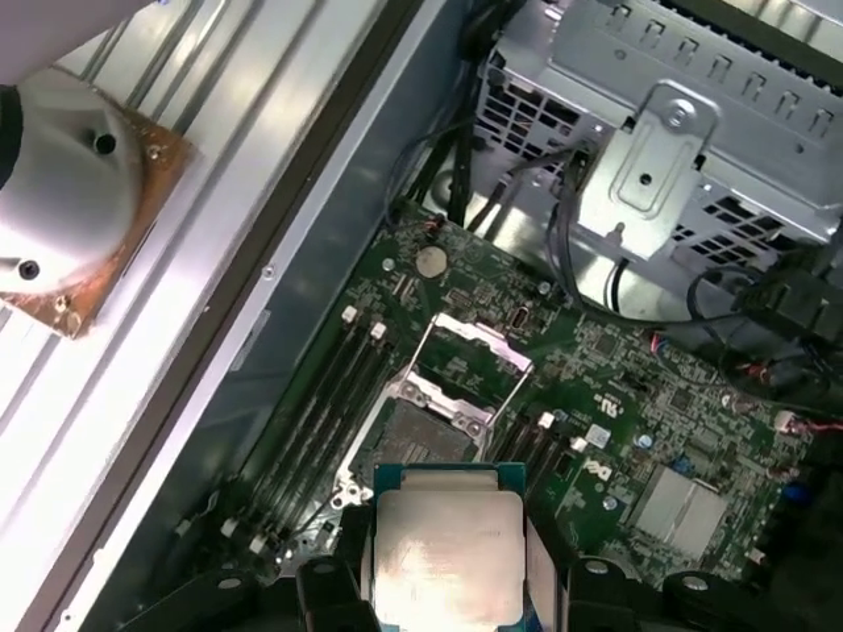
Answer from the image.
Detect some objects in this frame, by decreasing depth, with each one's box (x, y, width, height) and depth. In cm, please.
- copper mounting plate: [0, 109, 191, 229]; 34.9 cm
- green motherboard: [234, 205, 573, 378]; 32.6 cm

